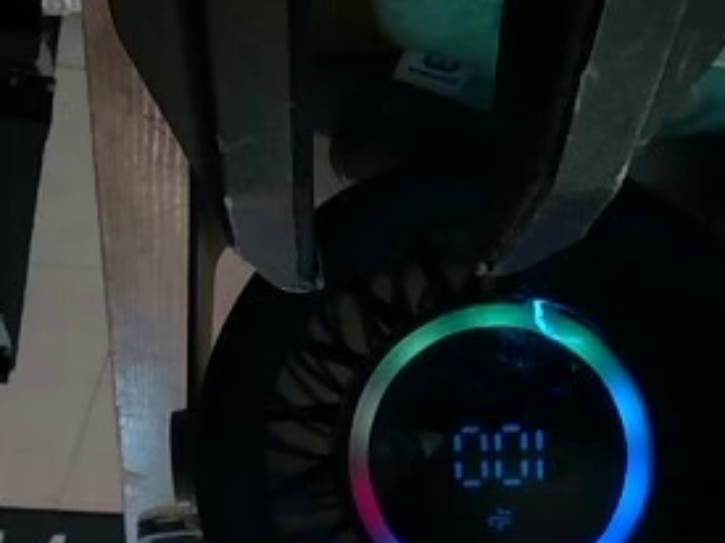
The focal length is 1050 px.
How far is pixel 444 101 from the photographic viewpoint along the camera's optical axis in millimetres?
244

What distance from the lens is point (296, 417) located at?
0.635 feet

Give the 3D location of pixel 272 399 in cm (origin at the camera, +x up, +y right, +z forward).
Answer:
(-2.3, -1.6, 19.2)

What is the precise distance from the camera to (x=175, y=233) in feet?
1.174

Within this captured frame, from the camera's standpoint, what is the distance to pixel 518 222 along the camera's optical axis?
0.099 m

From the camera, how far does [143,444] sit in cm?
57.2

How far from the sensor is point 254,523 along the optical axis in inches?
7.57

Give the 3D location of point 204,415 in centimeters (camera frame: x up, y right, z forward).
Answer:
(-2.6, -2.8, 19.0)

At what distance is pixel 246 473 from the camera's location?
0.191 m

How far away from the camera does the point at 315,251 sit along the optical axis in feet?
0.356

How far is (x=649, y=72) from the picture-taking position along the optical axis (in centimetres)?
7.7

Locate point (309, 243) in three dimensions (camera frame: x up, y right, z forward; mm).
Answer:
(3, -5, 103)
